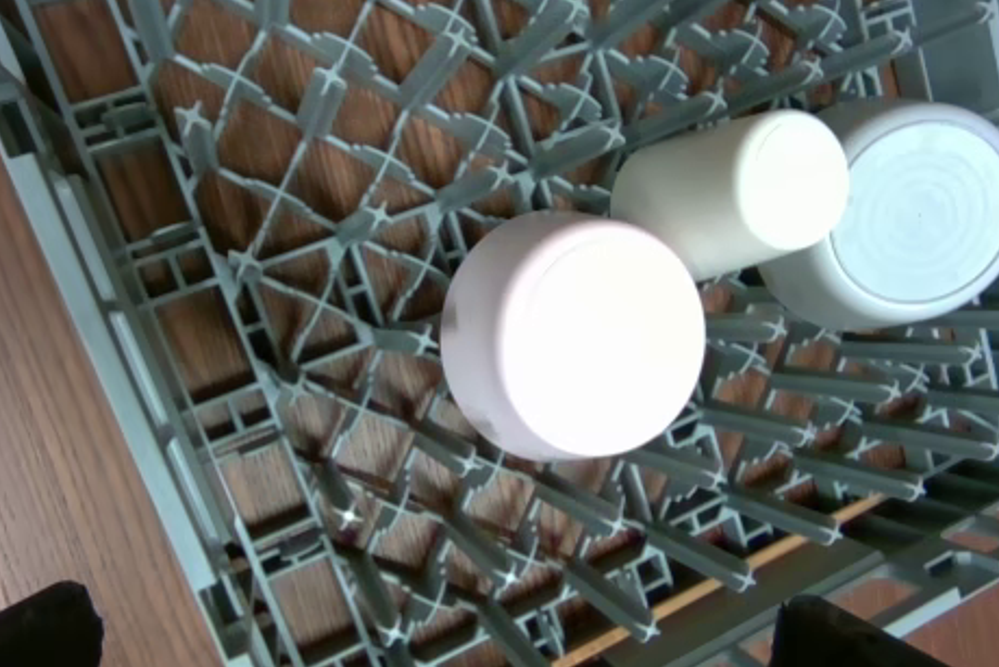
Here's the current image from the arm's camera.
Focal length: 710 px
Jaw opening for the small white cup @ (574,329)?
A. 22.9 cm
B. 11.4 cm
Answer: B
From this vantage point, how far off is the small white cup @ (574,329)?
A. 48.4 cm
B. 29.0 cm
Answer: B
